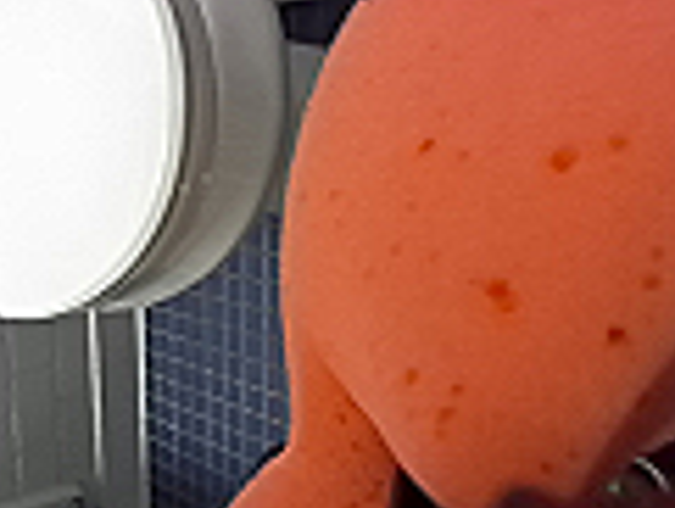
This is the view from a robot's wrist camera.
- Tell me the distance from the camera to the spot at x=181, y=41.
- Looking through the camera, the spot at x=181, y=41 is about 28.3 centimeters away.
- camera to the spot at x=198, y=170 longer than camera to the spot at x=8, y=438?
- no
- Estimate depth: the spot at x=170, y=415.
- The camera sees the spot at x=170, y=415 at a depth of 112.6 centimeters.
